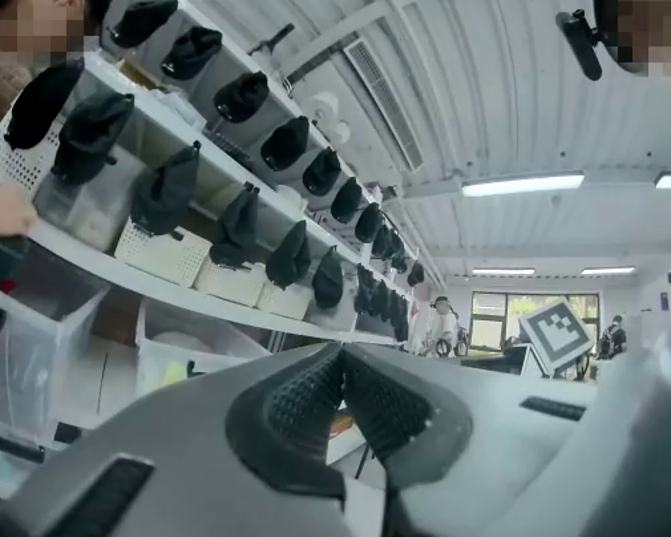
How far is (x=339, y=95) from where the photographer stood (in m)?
1.170

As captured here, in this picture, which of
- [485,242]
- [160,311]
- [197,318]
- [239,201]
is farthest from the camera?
[485,242]

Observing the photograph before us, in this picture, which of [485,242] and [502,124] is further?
[485,242]

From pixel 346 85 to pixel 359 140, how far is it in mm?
503

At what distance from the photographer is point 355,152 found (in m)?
1.685

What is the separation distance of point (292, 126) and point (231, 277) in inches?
23.20

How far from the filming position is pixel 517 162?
57.70 inches

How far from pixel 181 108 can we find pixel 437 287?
573.0 cm

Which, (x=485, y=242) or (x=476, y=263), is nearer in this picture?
(x=485, y=242)

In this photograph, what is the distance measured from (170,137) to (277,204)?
410 mm

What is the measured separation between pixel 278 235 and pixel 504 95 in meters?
2.023

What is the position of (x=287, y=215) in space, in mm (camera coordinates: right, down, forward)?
(-186, -200, 743)

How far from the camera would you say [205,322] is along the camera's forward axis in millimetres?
944

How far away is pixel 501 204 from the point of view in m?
2.129

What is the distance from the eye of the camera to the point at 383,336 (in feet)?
4.965

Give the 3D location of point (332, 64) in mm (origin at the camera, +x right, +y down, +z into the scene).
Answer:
(-28, -1386, 966)

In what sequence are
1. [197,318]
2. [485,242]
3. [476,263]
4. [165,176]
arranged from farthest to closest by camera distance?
[476,263] → [485,242] → [197,318] → [165,176]

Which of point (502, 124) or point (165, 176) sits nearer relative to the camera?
point (165, 176)

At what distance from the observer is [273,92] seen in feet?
2.016

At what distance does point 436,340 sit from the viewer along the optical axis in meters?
1.753

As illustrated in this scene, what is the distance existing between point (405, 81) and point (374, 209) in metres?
1.201

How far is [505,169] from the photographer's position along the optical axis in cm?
160.7

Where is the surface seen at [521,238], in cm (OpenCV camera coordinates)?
(321.6, -43.2, 268.1)
